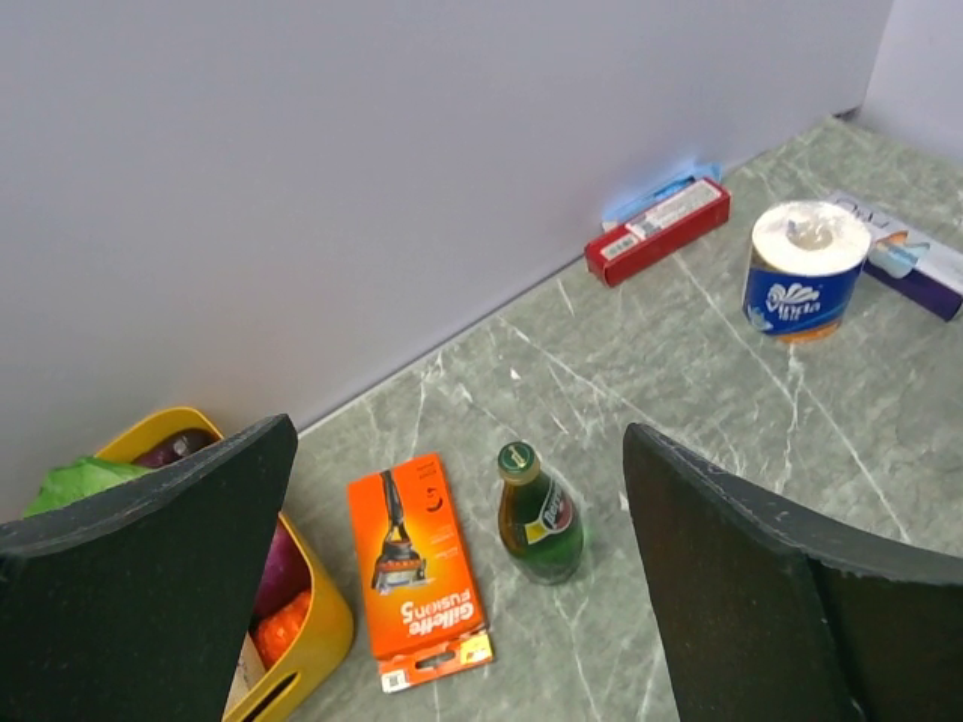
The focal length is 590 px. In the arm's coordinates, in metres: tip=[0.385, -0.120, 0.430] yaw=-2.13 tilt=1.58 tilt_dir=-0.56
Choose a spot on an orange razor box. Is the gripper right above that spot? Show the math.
Orange razor box: at (423, 605)
Where the gripper would land: (593, 717)
Error right in the picture: about -0.137 m
Error up in the picture: about 0.087 m
Picture right, in the arm's axes = (cos(yaw), sin(yaw)) = (cos(-2.13), sin(-2.13)) = (-0.531, -0.848)
Picture up, in the arm's axes = (-sin(yaw), cos(yaw)) = (0.848, -0.531)
Move = error right * picture right + error up * picture up = -0.137 * (-0.531, -0.848) + 0.087 * (0.848, -0.531) = (0.147, 0.070) m
New position = tip + move = (0.385, -0.120) + (0.147, 0.070) = (0.532, -0.050) m
Length of the move = sqrt(0.147^2 + 0.070^2) = 0.163 m
Lined up (within 0.02 m)? 0.163 >= 0.02, so no
